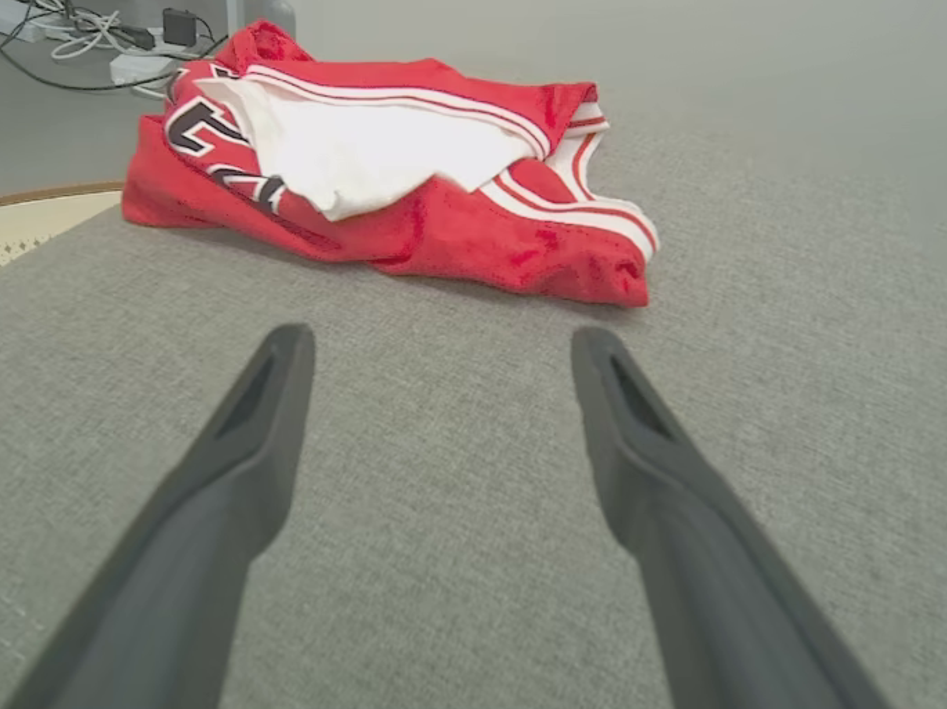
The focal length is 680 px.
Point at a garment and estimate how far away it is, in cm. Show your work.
Position in the image: (402, 169)
Endpoints: (159, 116), (637, 206)
Size in pixels = √((637 − 159)² + (206 − 116)²) = 486 px
Physical size ≈ 19.6 cm
Distance = focal length × physical size / size in pixels = 680 × 19.6 / 486 = 27.4 cm
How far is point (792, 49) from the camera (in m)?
0.69
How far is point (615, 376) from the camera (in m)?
0.09
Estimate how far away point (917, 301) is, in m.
0.28
